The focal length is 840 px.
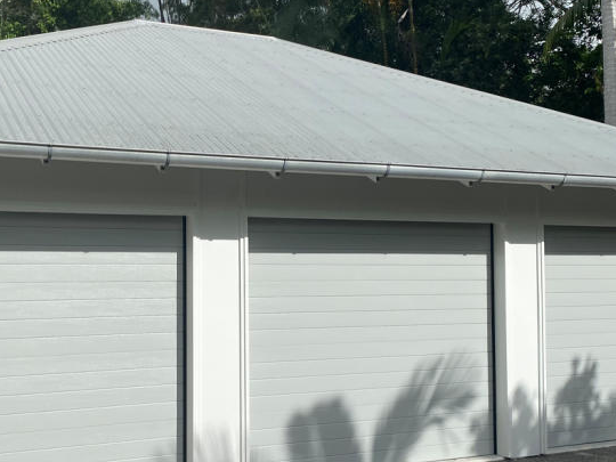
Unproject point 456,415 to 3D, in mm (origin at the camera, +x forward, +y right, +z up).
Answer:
(8170, 1415, -1771)

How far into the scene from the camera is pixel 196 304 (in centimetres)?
680

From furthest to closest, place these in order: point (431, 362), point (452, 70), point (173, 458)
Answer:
point (452, 70) → point (431, 362) → point (173, 458)

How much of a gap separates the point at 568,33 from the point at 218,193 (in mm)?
18226

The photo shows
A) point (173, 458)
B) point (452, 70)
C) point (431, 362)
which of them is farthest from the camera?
point (452, 70)

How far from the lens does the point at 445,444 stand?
319 inches

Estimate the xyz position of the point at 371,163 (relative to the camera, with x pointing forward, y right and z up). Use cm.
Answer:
(676, 49, 53)

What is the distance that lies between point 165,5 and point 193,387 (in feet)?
102

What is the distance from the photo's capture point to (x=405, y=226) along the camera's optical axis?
8.10 m

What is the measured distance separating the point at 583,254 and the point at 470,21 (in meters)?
17.6

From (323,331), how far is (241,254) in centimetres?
111

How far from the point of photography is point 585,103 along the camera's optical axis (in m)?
22.7

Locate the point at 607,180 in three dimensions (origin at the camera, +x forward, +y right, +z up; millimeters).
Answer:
(7940, 2699, 451)

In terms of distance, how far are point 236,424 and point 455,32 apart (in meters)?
20.0

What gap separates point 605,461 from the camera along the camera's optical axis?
8280mm

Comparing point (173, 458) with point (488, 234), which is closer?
point (173, 458)

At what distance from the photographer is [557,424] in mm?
8655

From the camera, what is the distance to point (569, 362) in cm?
879

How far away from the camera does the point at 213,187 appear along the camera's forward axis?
6950mm

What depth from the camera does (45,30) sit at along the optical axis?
3122cm

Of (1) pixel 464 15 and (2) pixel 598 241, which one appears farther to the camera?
(1) pixel 464 15

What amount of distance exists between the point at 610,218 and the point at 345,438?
12.2 feet

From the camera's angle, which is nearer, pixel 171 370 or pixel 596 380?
pixel 171 370
